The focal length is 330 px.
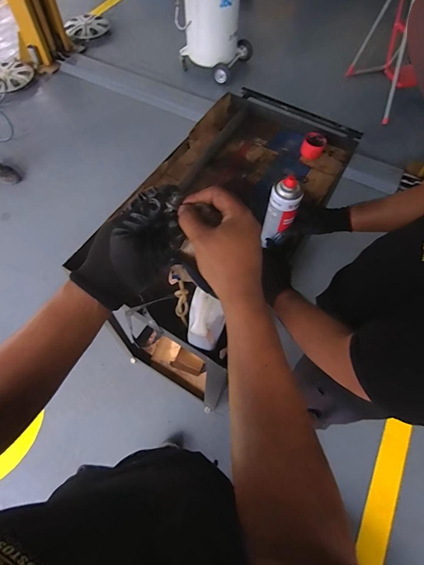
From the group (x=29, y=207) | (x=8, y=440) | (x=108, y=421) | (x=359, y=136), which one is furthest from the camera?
(x=29, y=207)

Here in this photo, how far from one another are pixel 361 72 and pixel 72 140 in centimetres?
198.6

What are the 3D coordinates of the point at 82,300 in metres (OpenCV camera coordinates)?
(-0.143, 0.020, 0.361)

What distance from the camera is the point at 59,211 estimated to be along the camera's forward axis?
186.2 centimetres

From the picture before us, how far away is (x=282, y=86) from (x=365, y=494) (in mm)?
2454

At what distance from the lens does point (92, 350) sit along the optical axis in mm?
1387

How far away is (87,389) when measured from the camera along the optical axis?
137.0 cm

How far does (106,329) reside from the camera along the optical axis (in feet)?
4.529

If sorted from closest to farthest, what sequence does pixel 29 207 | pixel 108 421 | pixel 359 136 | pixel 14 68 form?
pixel 359 136, pixel 108 421, pixel 29 207, pixel 14 68

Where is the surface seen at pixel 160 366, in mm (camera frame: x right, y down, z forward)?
(-220, 356, 1380)

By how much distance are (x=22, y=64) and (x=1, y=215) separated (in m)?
1.136

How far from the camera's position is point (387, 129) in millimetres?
2208

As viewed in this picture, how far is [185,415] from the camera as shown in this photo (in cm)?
132.1

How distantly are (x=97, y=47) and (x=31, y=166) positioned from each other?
109.6 centimetres

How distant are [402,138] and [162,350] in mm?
2234

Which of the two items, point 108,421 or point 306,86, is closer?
point 108,421

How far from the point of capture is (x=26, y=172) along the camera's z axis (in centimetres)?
192.0

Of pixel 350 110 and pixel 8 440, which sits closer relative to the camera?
pixel 8 440

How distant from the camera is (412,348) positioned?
335 mm

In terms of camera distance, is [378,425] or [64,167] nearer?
[378,425]

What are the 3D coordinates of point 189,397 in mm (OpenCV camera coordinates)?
(-92, 474, 1344)

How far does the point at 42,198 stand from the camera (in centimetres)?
185.5

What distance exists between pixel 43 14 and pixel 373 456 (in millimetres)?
3014
